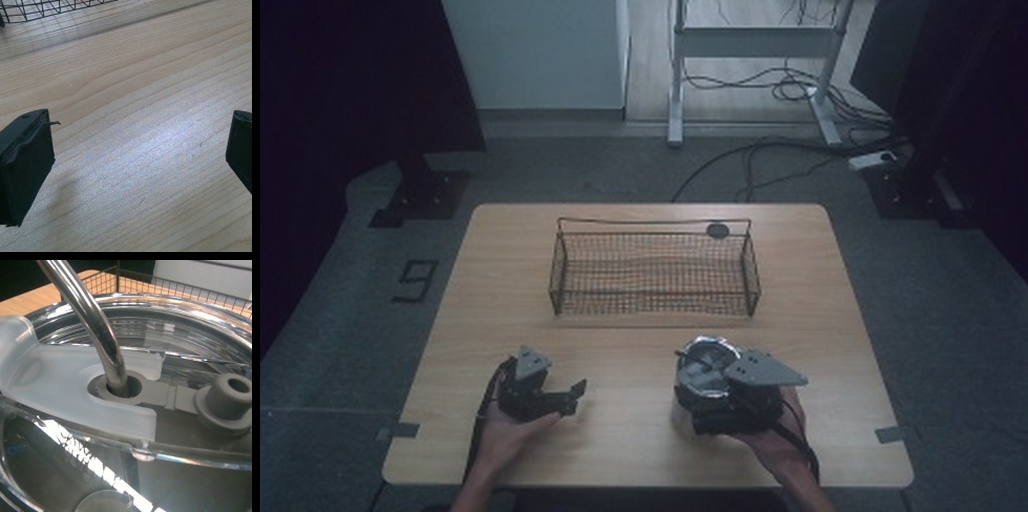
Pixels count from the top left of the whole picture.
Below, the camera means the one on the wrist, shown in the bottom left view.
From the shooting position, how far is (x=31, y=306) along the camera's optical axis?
47.7 centimetres

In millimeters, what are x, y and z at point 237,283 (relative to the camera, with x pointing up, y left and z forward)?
(706, -761, 1675)

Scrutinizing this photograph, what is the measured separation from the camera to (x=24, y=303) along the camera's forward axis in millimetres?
488

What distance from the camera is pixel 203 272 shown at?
5.736ft

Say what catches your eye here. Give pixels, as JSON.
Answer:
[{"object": "clear lid", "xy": [168, 433]}, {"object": "bent metal straw", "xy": [95, 327]}]

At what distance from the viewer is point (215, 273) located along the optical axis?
1.708m

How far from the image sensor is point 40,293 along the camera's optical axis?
0.529m

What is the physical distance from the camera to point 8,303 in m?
0.486

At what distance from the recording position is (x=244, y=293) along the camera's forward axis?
1.692 meters

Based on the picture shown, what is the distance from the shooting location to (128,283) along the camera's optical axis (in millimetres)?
585
